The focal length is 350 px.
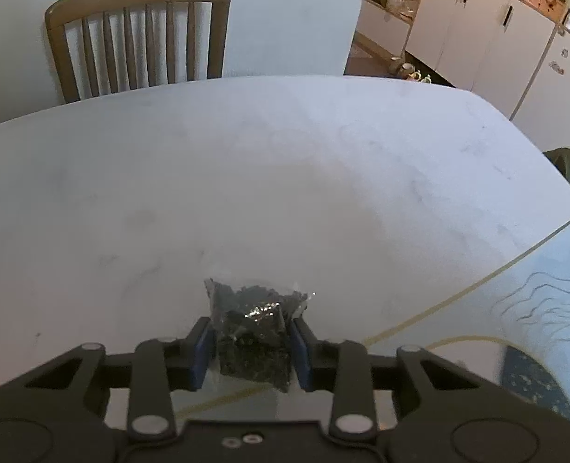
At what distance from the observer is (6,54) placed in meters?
0.587

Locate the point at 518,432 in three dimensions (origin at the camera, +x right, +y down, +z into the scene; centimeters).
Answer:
(5.0, 4.0, 5.1)

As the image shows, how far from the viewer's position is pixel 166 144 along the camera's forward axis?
26.1 cm

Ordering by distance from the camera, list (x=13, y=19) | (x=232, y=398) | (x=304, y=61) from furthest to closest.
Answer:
(x=304, y=61) > (x=13, y=19) > (x=232, y=398)

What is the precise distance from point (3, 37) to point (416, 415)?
3.362 feet

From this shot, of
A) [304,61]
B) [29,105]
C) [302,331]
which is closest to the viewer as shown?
[302,331]

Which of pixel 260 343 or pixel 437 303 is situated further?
pixel 437 303

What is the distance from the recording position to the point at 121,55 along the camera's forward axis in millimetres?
725

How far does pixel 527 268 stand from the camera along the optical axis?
25.2 cm

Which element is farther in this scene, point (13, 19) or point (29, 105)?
point (29, 105)

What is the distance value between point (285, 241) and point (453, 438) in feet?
0.577

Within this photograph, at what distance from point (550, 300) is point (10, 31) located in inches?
43.95

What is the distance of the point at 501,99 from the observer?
5.138 feet

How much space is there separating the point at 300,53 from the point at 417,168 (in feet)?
3.002

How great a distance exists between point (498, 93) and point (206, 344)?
2092mm

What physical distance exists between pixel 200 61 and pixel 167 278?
808 millimetres

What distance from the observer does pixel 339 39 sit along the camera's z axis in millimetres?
1057

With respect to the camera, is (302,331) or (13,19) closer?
(302,331)

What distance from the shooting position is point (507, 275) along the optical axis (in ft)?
0.795

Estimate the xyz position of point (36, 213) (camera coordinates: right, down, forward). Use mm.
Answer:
(-175, -14, 200)

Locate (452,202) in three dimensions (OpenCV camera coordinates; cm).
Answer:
(14.8, -2.6, 28.1)

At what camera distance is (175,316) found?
17.8cm

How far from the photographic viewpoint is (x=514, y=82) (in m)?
1.452
